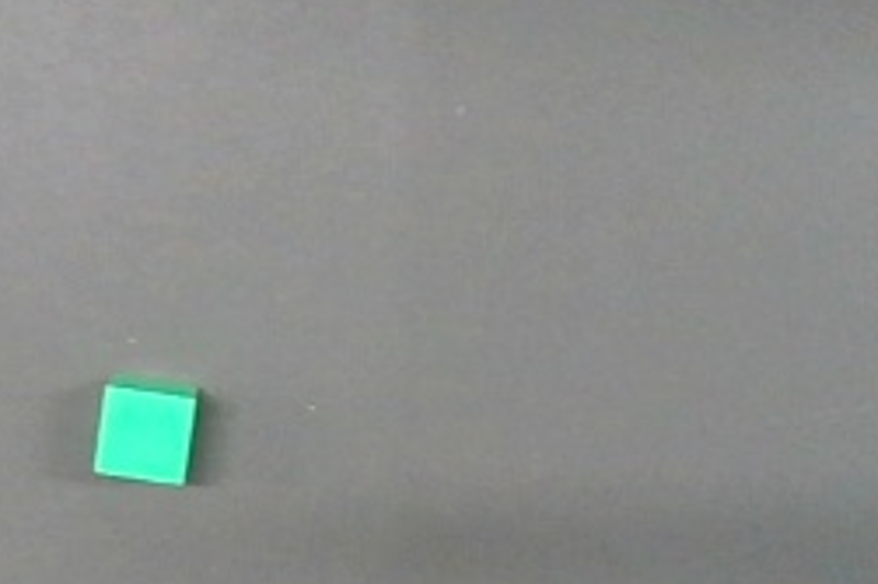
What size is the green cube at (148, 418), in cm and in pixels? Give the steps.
Actual size: about 4.1 cm
Edge pixels: (140, 481), (153, 381)
Size in pixels = sqrt((153 - 140)^2 + (481 - 381)^2) = 101 px
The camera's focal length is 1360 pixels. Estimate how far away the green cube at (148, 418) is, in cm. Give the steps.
Distance from the camera = focal length * actual size / size in pixels = 1360 * 4.1 / 101 = 55.2 cm
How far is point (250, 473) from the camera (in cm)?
56.9
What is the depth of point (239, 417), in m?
0.567
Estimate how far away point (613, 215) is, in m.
0.563
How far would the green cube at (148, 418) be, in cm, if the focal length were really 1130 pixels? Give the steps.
Distance from the camera = focal length * actual size / size in pixels = 1130 * 4.1 / 101 = 45.9 cm
